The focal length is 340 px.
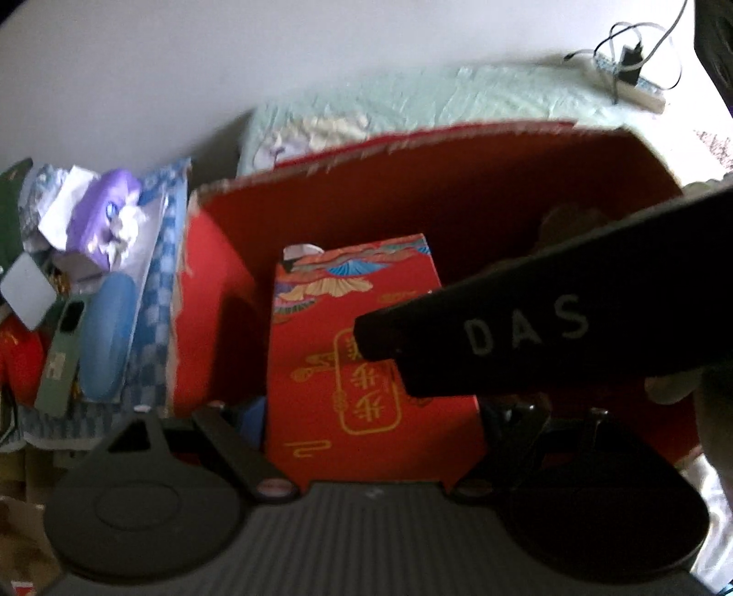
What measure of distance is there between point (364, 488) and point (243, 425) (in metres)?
0.06

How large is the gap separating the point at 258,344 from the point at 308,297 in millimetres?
97

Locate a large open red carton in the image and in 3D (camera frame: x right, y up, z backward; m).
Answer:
(458, 193), at (0.053, 0.073, -0.211)

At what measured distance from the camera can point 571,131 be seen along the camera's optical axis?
17.2cm

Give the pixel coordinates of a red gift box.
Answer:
(352, 348)

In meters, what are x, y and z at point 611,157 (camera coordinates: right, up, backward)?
(0.173, 0.109, -0.191)

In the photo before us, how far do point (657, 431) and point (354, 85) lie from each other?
57.5cm

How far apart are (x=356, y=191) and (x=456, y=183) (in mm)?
64

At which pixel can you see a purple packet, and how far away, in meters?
(109, 211), 0.350 meters

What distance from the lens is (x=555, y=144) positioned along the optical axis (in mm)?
181

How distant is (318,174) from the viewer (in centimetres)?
17.8

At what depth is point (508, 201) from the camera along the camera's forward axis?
0.23 metres

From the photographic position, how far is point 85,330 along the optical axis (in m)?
0.29

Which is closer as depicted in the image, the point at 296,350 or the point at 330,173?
the point at 296,350

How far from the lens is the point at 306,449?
0.370 feet

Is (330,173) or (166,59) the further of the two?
(166,59)

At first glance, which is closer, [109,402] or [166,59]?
[109,402]

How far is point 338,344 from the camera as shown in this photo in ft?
0.45

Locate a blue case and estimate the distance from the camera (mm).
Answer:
(107, 334), 279 mm

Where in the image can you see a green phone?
[62,353]

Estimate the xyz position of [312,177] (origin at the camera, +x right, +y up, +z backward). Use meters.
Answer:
(-0.037, 0.070, -0.178)

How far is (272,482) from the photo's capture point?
6.1 cm
